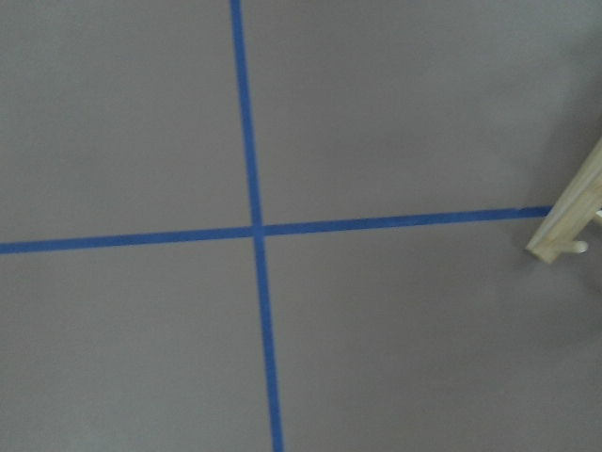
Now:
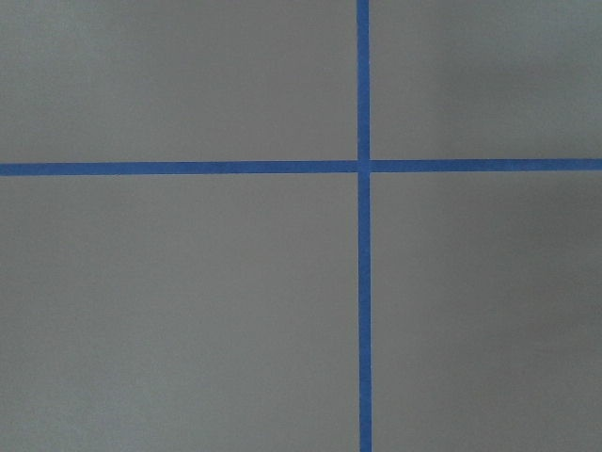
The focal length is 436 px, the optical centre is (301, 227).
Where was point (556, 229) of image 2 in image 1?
[462, 265]
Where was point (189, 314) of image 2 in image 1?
[129, 359]
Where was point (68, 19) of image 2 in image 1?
[11, 94]
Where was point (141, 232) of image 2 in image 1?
[83, 284]
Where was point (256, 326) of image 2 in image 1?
[191, 367]
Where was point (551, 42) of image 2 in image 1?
[449, 95]
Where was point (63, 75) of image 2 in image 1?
[8, 145]
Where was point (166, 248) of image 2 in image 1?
[105, 298]
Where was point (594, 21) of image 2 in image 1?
[487, 73]
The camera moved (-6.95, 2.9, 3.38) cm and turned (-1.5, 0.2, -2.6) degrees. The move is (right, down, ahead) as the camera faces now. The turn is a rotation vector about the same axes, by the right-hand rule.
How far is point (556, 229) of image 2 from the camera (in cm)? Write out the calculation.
In image 1: (462, 265)
Lens distortion: small
Corrected for the turn = (462, 265) rotated by (1.5, -0.2, 2.6) degrees = (458, 261)
Shift in x = 458 - 556 = -98 px
Pixels from centre = 458 - 301 = 157 px
Depth = (focal length × move right - pixels from centre × move ahead) / shift = (436 × (-6.95) - 157 × 3.38) / (-98) = (-3030.2 - 530.66) / (-98) = -3560.86 / (-98) = 36.3 cm
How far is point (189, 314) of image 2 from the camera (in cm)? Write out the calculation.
In image 1: (129, 359)
Lens distortion: small
Corrected for the turn = (129, 359) rotated by (1.5, -0.2, 2.6) degrees = (123, 339)
Shift in x = 123 - 189 = -66 px
Pixels from centre = 123 - 301 = -178 px
Depth = (focal length × move right - pixels from centre × move ahead) / shift = (436 × (-6.95) - (-178) × 3.38) / (-66) = (-3030.2 - (-601.64)) / (-66) = -2428.56 / (-66) = 36.8 cm
